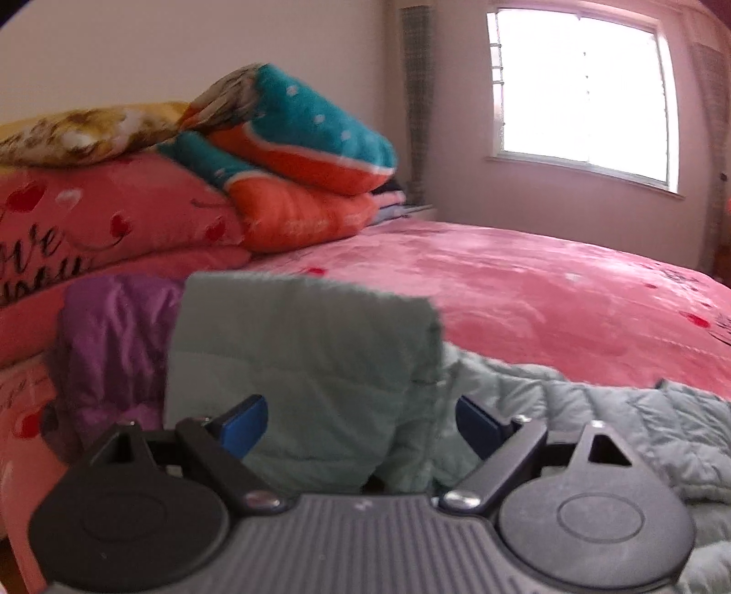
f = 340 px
From the viewpoint of this photo, the spot at pixel <237, 222> is 64.3 cm away.
The estimated depth of the spot at pixel <246, 194> from the camera is 64.4 cm.
Relative to the camera, the spot at pixel <441, 207> sits at a depth of 228.8 cm.
The distance between the camera and the spot at pixel <455, 179> comes out to 217.2 cm.
